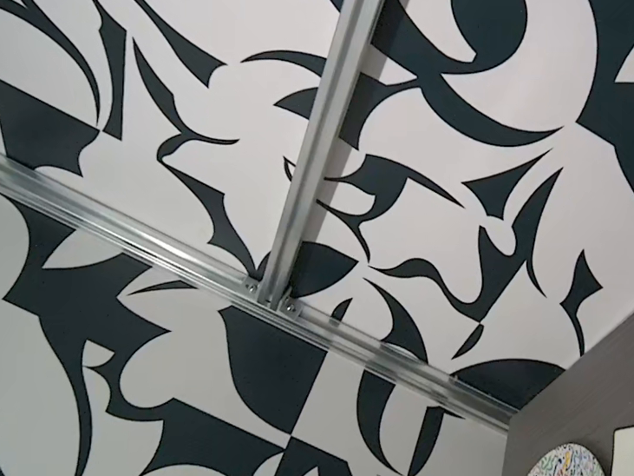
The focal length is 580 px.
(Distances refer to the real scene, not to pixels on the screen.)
What's the distance between the point at (179, 416) and the point at (334, 11)? 20.1 in
What's the distance between the point at (217, 221) and the point at (609, 97)? 21.2 in
What's the distance between the point at (200, 0) and the point at (428, 326)? 18.8 in
In this picture, how far from the camera is the point at (609, 97)? 19.5 in
How far into the scene is the point at (179, 416), counting from the camera? 32.1 in
